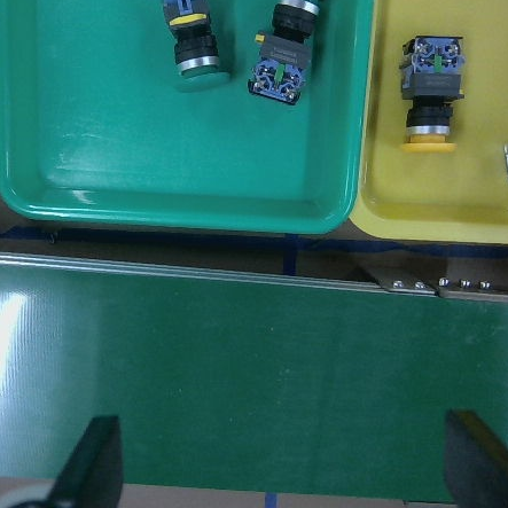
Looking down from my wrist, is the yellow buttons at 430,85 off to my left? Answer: no
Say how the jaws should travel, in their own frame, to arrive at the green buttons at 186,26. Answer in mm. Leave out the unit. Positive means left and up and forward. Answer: 47, 168, 201
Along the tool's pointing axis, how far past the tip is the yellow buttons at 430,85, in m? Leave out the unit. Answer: 0.219
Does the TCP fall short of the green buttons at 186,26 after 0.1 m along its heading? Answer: yes
